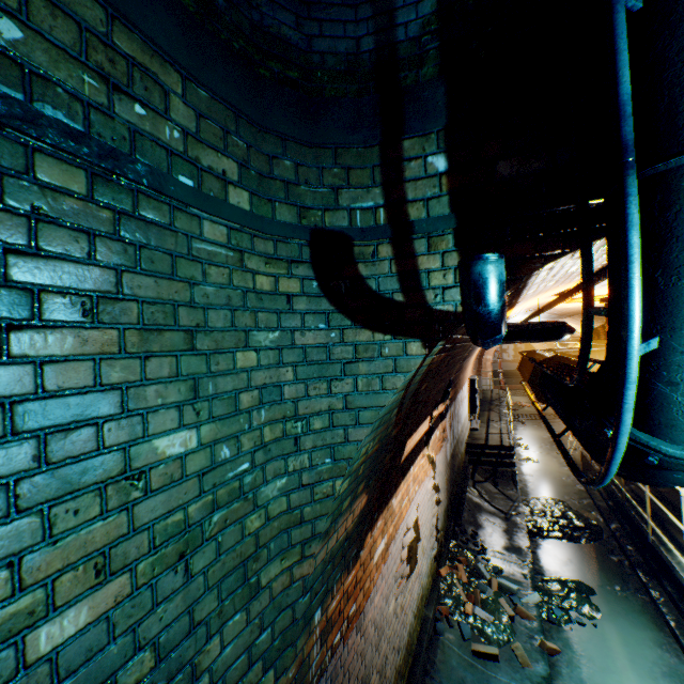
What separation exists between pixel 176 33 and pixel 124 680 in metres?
2.22

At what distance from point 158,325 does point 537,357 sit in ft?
17.1

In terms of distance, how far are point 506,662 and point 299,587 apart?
4523 millimetres

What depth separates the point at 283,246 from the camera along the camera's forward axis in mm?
1786

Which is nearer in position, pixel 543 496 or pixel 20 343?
pixel 20 343

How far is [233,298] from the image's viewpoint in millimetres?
1531

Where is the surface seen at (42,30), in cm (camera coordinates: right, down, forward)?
(-81, -85, 93)

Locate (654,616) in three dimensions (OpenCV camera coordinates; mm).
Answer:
(4735, 4152, 5180)

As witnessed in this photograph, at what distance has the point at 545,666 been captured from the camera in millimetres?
4355

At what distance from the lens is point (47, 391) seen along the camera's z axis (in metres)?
0.89

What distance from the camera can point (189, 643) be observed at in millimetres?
1242

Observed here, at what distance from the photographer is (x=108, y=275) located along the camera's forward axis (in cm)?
105

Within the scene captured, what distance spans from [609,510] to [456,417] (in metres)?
3.93

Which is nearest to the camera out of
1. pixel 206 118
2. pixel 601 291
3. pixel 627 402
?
pixel 627 402

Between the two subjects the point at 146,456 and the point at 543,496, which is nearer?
the point at 146,456

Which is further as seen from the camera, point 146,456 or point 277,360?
point 277,360

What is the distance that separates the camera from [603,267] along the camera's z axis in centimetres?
270

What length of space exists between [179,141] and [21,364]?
975 mm

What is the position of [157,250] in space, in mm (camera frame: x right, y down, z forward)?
(-654, -324, 1213)

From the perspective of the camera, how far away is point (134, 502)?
1085 millimetres

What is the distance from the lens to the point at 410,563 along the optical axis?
3.85m

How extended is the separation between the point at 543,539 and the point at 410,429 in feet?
19.6

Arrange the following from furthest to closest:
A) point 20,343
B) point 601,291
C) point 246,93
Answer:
1. point 601,291
2. point 246,93
3. point 20,343
